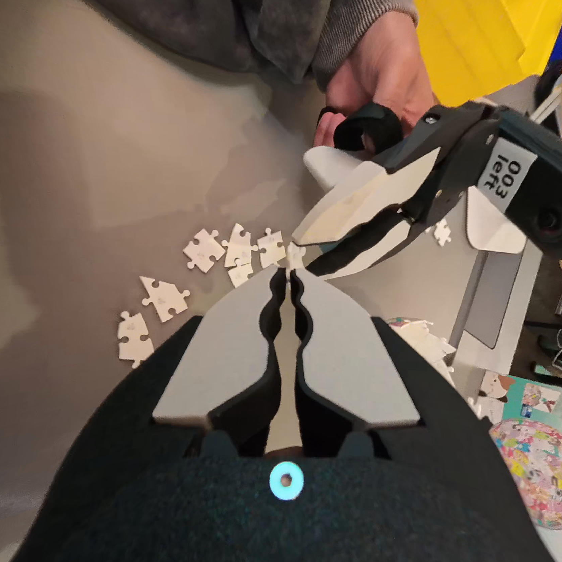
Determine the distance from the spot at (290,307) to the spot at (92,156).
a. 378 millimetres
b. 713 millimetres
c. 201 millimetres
c. 201 millimetres

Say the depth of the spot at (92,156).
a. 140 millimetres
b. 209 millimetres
b. 209 millimetres

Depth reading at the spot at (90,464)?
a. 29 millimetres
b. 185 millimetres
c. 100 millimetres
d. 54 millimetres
d. 54 millimetres

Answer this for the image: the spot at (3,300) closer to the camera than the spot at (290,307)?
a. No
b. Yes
b. Yes

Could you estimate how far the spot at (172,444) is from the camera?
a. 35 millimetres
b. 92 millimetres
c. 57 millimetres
c. 57 millimetres

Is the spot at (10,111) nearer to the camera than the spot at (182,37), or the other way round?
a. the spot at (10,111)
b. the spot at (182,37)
a. the spot at (10,111)

